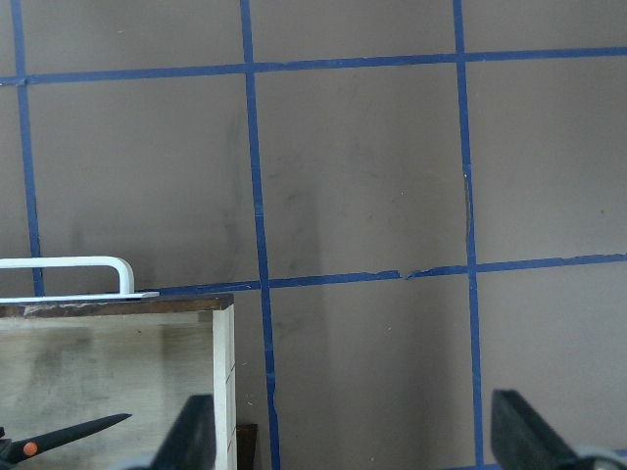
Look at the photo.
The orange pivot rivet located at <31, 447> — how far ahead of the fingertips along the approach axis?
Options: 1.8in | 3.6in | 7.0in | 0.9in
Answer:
7.0in
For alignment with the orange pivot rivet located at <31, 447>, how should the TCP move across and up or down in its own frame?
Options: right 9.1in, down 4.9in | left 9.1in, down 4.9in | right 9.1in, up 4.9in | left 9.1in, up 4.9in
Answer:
left 9.1in, down 4.9in
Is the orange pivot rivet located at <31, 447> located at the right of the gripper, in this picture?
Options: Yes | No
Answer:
No
